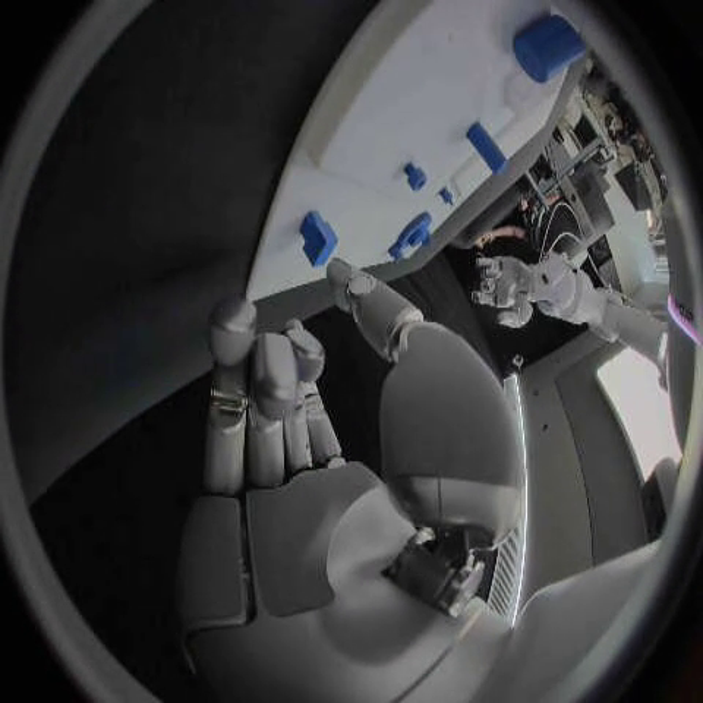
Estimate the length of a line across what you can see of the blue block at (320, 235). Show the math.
Physical span ≈ 2.0 cm
Endpoints: (304, 246), (331, 229)
Span in the image = √((331 − 304)² + (246 − 229)²) = 32 px
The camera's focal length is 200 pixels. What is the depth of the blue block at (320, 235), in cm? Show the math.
Depth = focal length × physical span / span in the image = 200 × 2.0 / 32 = 12.5 cm
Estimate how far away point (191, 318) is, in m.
0.123
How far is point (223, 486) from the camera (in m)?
0.068
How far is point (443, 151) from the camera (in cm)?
12.1
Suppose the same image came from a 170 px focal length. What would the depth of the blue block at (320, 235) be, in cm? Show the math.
Depth = focal length × physical span / span in the image = 170 × 2.0 / 32 = 10.6 cm
